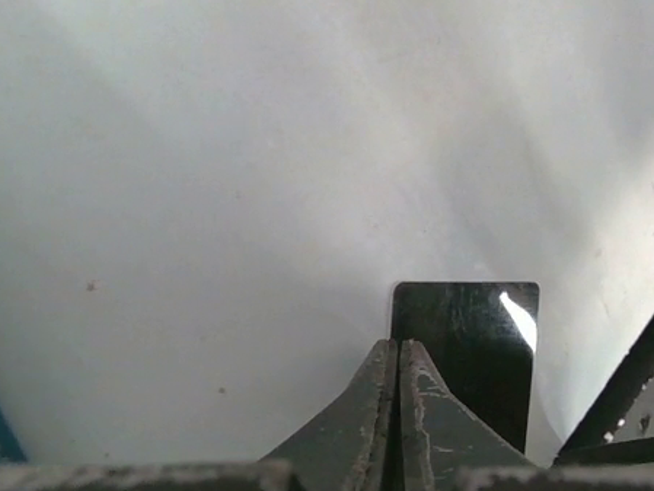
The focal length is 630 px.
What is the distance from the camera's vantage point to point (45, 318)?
0.114 meters

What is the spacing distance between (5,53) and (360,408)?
0.081m

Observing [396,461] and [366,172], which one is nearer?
[396,461]

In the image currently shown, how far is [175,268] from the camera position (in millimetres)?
125

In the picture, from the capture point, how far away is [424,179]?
0.505ft

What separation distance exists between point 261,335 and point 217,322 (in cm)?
1.0

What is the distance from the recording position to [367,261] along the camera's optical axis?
0.482ft

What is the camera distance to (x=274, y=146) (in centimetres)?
13.3

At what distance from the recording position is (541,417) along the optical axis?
184mm

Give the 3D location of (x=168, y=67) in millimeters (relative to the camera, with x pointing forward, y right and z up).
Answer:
(122, -29, 33)

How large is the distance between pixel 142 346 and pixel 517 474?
3.99 inches

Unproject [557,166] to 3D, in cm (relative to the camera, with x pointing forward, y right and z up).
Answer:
(17.9, 6.8, 2.3)

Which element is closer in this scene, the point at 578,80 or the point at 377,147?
the point at 377,147

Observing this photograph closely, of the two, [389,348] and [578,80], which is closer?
[389,348]

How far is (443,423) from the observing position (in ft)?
0.296

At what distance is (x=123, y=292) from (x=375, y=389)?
50mm

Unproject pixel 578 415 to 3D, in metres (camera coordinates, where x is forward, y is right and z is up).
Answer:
(0.193, 0.082, -0.056)

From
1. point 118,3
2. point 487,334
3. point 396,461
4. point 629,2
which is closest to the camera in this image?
point 396,461

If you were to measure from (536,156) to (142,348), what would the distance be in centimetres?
11.7

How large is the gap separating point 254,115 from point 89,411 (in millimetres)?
64

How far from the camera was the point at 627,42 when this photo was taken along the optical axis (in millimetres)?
191

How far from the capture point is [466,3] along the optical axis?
0.515 ft

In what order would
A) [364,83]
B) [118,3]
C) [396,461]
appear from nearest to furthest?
[396,461]
[118,3]
[364,83]
